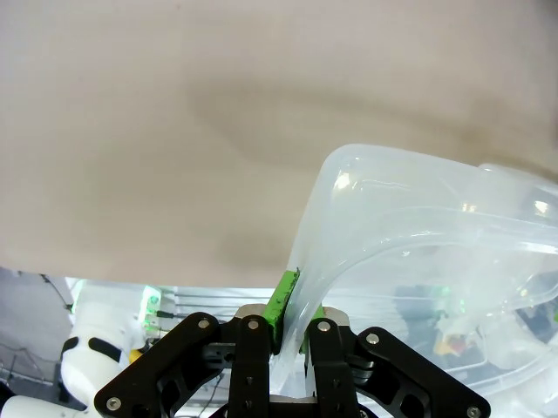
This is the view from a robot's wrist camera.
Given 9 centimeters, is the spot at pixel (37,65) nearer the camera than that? No.
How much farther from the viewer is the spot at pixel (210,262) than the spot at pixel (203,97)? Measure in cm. 9.3
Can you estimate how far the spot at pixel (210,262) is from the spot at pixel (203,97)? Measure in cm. 19.4
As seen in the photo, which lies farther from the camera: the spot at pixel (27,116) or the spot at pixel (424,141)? spot at pixel (424,141)
